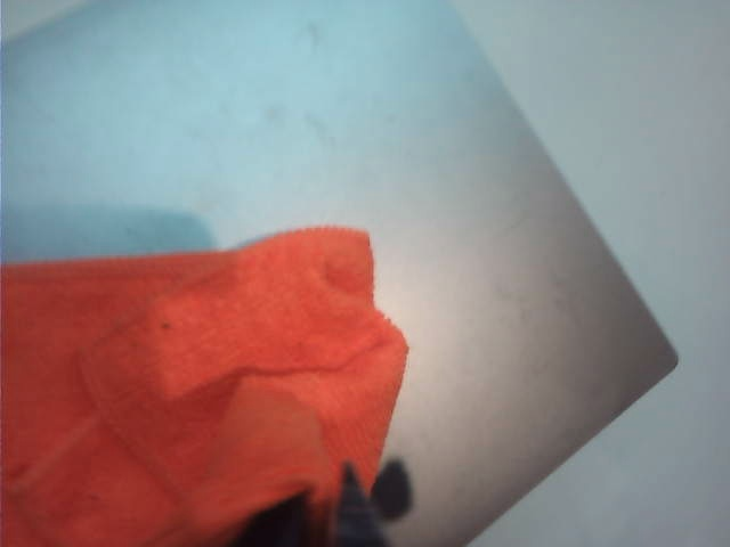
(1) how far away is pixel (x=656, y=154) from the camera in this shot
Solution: About 23.8 centimeters
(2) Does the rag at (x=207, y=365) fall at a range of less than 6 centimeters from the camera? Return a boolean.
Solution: False
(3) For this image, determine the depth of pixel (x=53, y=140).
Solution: About 16.5 centimeters
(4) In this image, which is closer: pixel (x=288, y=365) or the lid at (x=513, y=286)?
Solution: Pixel (x=288, y=365)
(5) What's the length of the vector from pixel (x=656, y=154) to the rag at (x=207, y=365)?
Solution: About 21.4 centimeters
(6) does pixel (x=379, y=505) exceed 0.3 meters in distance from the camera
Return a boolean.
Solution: False
